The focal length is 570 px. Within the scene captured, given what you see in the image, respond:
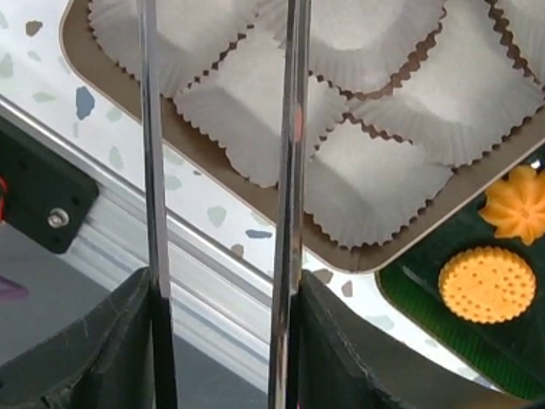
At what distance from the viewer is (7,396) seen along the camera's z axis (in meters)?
0.06

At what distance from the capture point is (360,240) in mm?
286

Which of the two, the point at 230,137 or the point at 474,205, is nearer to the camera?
the point at 230,137

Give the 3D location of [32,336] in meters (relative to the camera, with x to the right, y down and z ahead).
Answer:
(-0.197, 0.108, 0.447)

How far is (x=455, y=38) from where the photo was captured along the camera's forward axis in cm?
24.1

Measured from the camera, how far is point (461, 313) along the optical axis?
0.32 m

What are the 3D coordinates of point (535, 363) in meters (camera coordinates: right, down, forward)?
(0.158, 0.096, 0.347)

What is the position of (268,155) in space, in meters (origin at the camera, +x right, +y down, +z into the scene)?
(-0.002, -0.025, 0.287)

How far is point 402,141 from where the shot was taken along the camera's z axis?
0.27m

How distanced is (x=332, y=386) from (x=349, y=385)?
13mm

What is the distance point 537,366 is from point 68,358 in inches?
13.16

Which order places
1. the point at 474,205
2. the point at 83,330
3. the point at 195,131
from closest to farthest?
the point at 83,330, the point at 195,131, the point at 474,205

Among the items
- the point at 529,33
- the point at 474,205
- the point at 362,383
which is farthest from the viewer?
the point at 474,205

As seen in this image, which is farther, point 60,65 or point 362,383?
point 60,65

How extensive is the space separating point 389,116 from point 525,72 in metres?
0.06

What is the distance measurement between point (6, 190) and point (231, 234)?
151mm

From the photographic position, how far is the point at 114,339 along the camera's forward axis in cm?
9.3

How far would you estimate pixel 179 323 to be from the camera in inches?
15.67

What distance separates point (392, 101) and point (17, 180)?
0.24 m

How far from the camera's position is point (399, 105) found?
265 millimetres

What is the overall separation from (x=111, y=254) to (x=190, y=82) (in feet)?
0.53

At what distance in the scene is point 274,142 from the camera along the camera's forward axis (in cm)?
29.2

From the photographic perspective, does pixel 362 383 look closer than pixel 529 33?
Yes
